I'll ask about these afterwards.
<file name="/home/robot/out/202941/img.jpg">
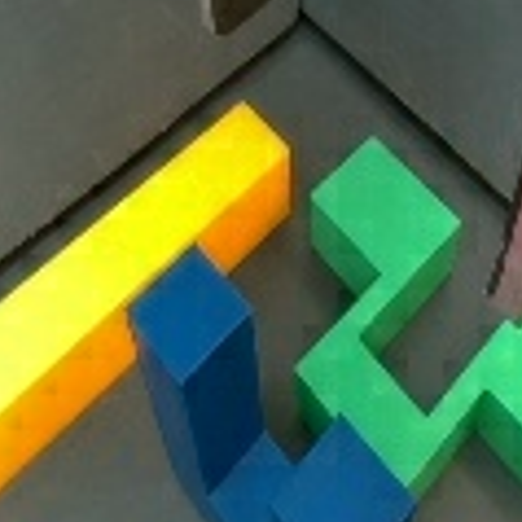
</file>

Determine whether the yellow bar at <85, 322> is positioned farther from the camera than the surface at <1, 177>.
nope
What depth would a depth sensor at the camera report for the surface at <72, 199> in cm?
38 centimeters
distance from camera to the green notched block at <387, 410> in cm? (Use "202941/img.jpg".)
28 centimeters
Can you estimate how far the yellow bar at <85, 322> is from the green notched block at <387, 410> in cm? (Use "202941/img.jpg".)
13 centimeters
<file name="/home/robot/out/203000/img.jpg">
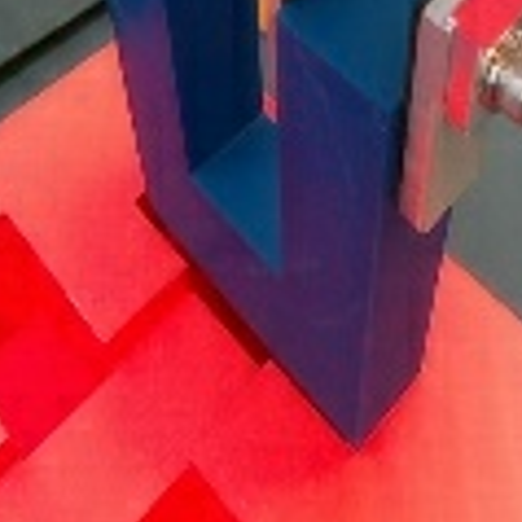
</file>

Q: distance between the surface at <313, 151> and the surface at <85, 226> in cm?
12 centimeters
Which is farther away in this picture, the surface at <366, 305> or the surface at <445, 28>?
the surface at <366, 305>
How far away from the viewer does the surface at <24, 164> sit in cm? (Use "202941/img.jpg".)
36 centimeters
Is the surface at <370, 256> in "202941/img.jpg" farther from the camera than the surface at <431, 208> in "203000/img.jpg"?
yep
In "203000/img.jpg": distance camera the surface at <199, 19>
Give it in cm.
19 centimeters
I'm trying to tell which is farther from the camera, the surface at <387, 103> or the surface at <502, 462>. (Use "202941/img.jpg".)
the surface at <387, 103>
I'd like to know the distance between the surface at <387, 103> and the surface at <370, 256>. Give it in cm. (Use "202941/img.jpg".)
11 centimeters
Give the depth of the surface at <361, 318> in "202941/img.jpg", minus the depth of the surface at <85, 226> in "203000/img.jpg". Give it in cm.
5 centimeters
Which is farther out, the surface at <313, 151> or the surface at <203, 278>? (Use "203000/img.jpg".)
the surface at <203, 278>
